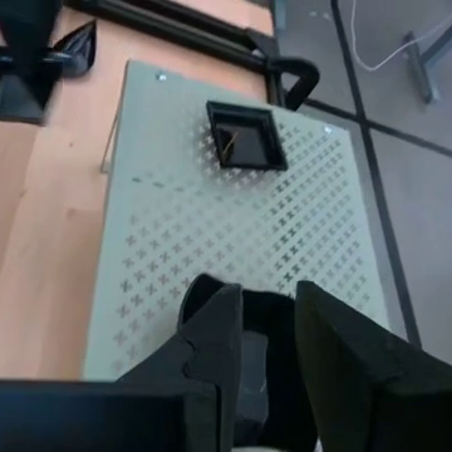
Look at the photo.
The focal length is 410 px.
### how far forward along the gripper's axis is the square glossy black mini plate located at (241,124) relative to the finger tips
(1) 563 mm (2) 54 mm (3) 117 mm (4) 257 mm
4

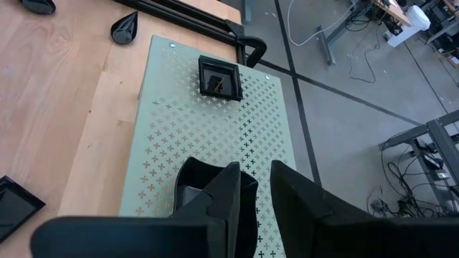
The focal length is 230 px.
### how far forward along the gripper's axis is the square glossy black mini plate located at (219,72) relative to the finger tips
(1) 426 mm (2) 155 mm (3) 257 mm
3

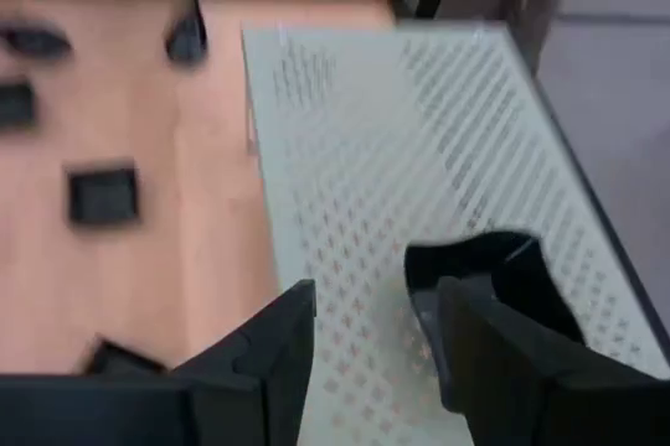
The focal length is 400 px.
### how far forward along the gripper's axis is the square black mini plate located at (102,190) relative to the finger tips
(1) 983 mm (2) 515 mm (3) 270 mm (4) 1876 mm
3

